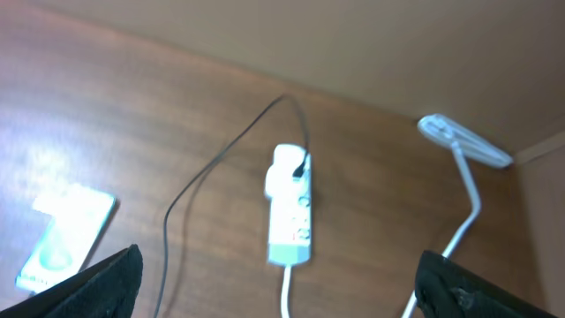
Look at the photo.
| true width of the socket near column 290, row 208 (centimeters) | 7.1 |
